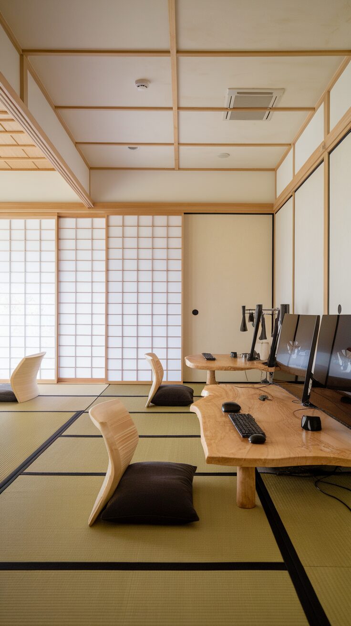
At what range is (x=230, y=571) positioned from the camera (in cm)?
152

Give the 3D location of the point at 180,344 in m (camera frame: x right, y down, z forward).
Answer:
(0.08, 0.47, 5.44)

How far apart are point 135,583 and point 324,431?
1.02 metres

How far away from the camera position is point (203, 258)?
5508mm

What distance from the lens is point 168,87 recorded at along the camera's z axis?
3291 mm

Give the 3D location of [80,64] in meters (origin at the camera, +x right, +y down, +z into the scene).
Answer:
(-0.78, -2.03, 2.98)

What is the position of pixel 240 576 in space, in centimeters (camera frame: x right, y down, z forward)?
(26, 108, 149)

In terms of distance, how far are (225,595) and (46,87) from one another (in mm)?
3884

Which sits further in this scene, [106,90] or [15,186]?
[15,186]

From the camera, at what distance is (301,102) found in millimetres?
3494

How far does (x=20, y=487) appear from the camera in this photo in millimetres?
2258

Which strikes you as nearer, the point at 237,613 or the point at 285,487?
the point at 237,613

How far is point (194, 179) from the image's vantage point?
215 inches

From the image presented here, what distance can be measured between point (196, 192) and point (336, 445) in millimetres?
4659

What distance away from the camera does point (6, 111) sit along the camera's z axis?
349 centimetres

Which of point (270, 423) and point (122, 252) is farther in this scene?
point (122, 252)

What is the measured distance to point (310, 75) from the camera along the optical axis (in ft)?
10.0

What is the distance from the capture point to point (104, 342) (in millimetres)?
5648

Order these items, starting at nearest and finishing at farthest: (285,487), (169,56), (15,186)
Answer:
(285,487), (169,56), (15,186)

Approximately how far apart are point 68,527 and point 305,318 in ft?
5.84

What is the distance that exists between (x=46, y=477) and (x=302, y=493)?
1622 mm

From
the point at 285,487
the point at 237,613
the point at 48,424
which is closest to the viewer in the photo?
the point at 237,613

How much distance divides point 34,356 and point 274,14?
13.0 feet
